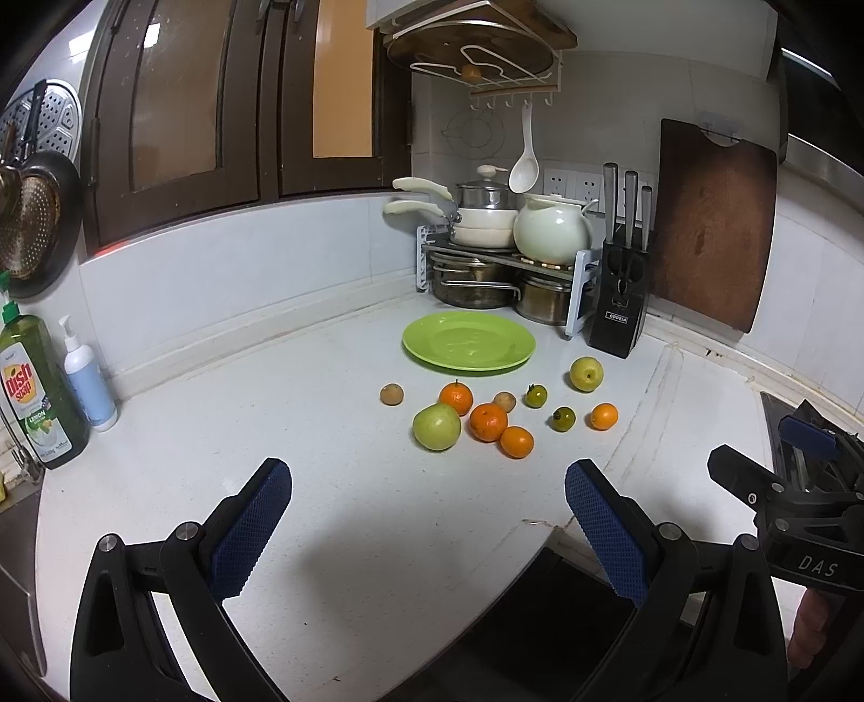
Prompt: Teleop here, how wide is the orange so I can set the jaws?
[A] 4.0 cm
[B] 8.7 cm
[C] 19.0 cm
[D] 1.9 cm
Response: A

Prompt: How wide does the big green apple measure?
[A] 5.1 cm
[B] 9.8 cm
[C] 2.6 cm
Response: A

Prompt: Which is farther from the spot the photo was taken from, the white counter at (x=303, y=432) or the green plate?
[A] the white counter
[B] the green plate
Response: B

